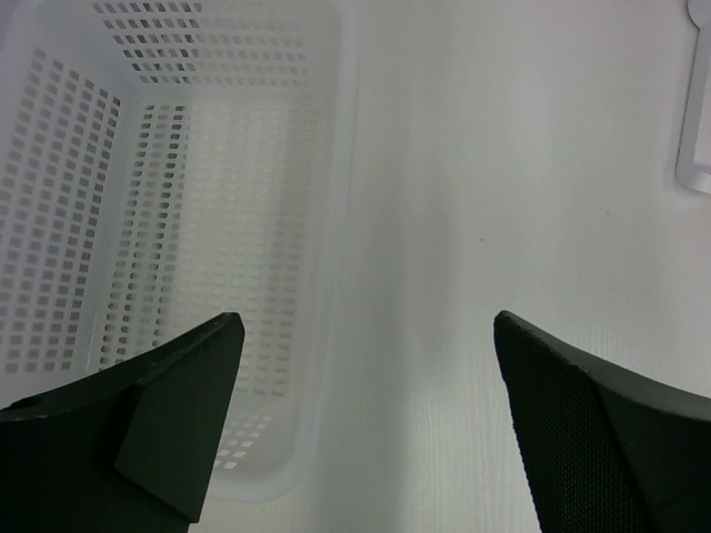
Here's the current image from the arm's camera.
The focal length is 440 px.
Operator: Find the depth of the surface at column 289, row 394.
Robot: About 0.358 m
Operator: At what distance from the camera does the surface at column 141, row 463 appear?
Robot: About 0.086 m
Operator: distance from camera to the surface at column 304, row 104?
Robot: About 0.399 m
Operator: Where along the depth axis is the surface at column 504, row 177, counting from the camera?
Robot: About 0.377 m
